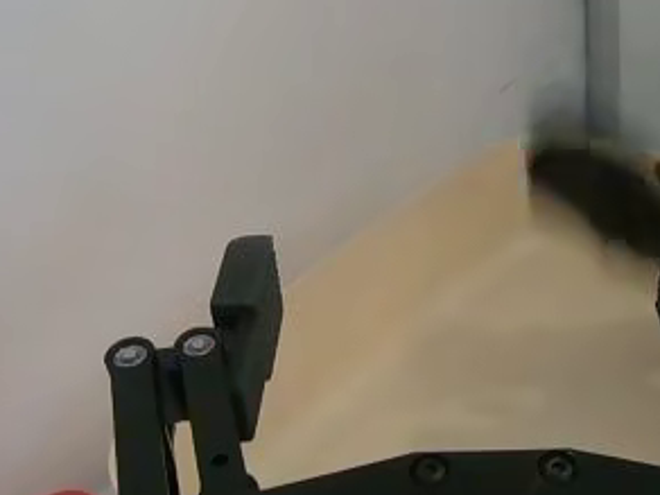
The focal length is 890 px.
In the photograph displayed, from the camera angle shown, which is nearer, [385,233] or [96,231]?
[96,231]

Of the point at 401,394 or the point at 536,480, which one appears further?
the point at 401,394

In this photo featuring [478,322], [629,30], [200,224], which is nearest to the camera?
[200,224]

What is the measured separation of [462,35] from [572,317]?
242 mm

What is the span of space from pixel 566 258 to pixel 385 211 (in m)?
0.136

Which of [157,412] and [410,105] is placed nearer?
[157,412]

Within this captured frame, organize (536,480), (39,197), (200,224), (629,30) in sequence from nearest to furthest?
(536,480) → (39,197) → (200,224) → (629,30)

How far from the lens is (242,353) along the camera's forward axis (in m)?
0.160

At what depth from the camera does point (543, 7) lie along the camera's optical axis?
777 millimetres

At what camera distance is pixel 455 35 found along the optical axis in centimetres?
67.0

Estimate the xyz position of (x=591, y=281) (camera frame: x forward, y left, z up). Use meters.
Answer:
(0.609, -0.183, -0.024)

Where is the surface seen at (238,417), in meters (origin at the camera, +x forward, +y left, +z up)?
(0.152, 0.015, -0.028)

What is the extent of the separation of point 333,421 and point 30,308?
0.576 feet

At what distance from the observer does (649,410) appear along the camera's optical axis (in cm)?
49.8

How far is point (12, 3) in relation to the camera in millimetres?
388

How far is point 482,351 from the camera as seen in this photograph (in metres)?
0.557

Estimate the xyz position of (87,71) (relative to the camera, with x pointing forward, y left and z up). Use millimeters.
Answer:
(425, 112, 82)

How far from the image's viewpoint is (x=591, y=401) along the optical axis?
1.671ft

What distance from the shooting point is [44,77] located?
16.09 inches

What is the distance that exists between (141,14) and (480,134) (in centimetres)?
37.0

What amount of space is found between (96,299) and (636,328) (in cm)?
33.0

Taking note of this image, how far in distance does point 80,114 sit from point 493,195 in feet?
1.020

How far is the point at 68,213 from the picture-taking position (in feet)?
1.435
